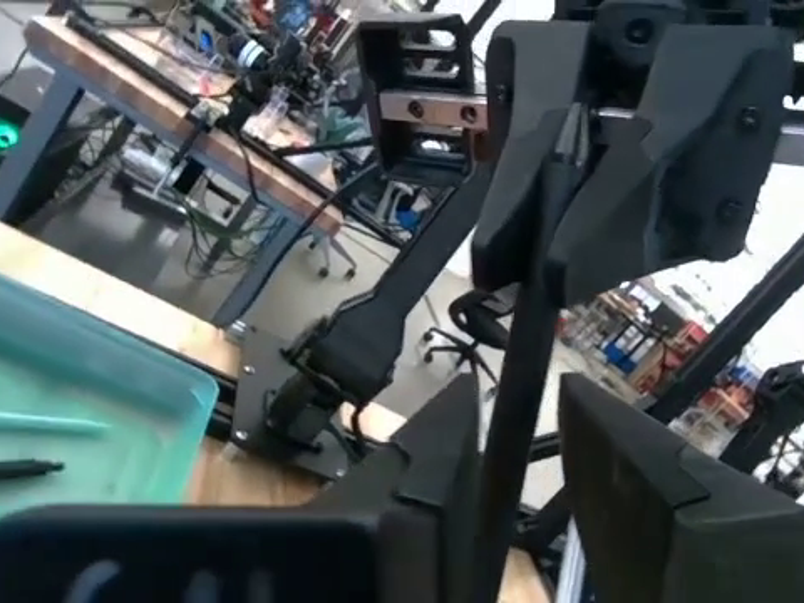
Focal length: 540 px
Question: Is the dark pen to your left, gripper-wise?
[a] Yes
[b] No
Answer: [a]

